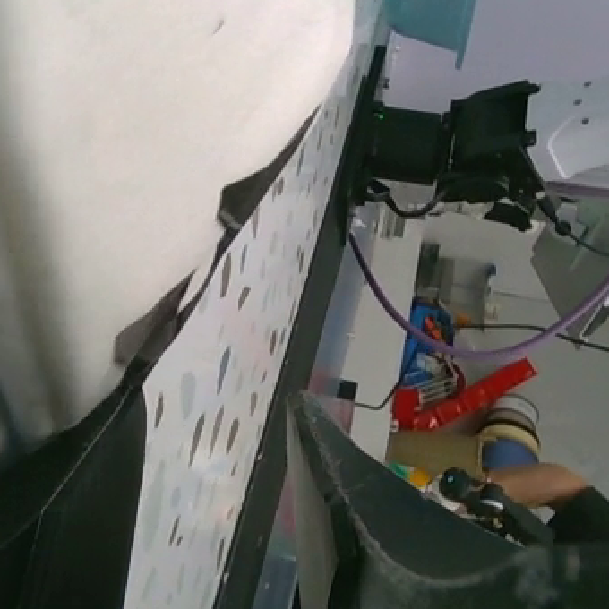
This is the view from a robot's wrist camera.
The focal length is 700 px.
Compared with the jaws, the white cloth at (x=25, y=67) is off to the left.
